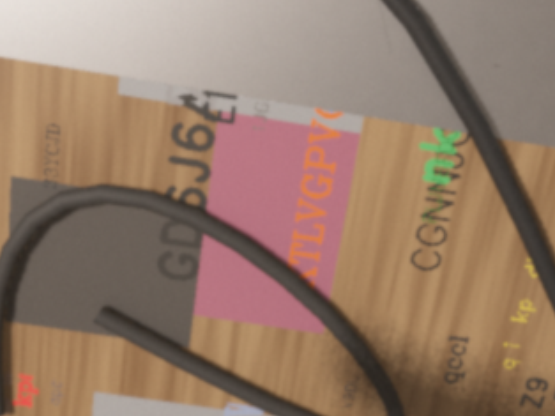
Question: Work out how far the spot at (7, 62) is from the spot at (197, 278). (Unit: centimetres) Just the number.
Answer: 7.7

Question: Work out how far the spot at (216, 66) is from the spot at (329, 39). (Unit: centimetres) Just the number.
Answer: 3.1

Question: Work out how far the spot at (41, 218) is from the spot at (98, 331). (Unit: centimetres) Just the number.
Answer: 4.0

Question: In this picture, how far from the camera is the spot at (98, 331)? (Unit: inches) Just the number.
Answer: 10.1

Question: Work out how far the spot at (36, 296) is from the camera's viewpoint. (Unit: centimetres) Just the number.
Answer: 25.3

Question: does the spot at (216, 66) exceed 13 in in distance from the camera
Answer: no

